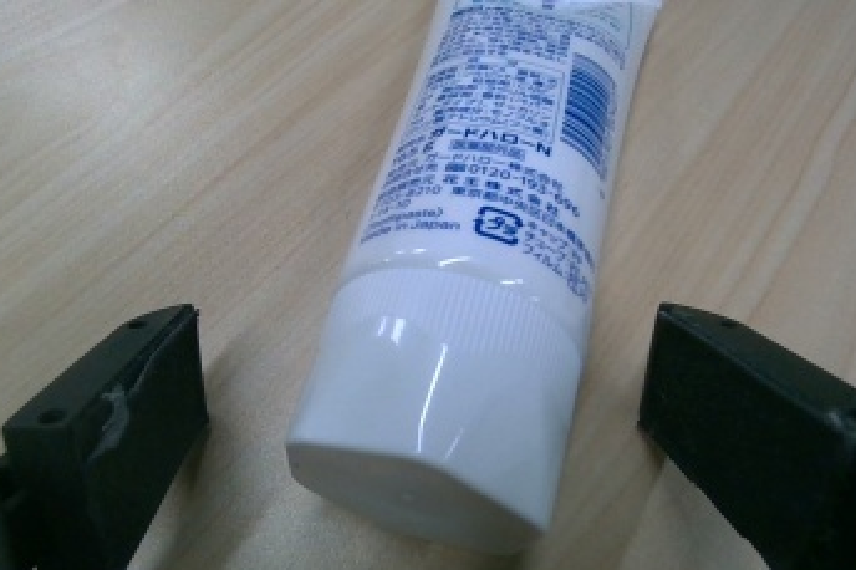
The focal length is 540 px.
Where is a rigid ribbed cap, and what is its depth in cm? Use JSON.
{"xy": [441, 401], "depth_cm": 6.3}
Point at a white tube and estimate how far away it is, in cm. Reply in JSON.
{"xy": [491, 210], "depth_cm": 7.6}
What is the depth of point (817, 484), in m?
0.059
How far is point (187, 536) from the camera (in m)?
0.095
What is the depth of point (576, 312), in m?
0.075
